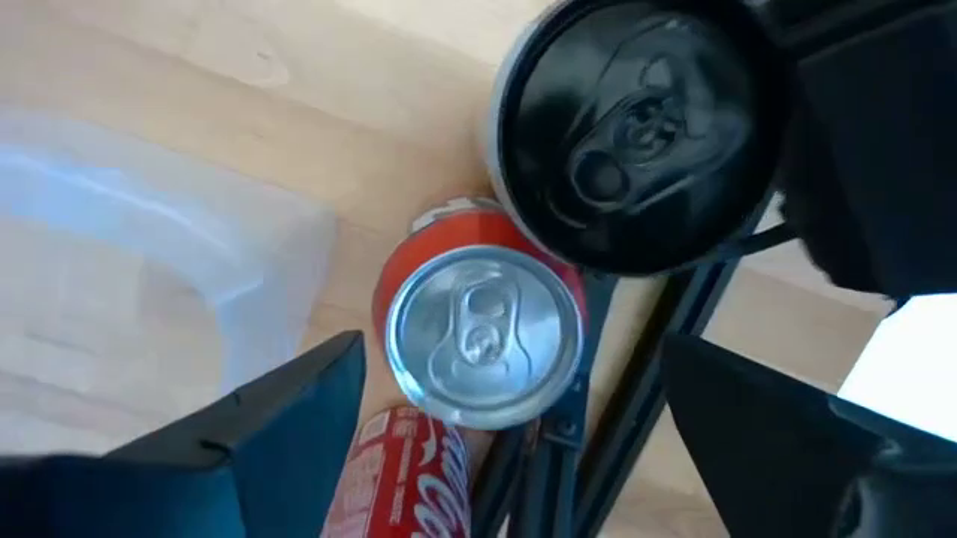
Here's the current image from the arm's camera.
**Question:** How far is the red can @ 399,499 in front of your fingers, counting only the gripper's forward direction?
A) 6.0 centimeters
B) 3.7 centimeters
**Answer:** A) 6.0 centimeters

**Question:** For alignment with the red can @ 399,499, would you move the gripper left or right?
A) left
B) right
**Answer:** A) left

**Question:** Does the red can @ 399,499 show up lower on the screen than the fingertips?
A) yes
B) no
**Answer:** A) yes

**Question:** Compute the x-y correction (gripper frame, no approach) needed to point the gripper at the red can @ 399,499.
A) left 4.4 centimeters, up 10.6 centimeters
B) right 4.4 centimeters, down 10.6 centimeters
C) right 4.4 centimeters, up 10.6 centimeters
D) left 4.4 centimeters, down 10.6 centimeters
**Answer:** D) left 4.4 centimeters, down 10.6 centimeters

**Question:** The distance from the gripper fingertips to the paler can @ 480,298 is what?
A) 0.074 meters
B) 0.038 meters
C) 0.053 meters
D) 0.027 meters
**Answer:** D) 0.027 meters

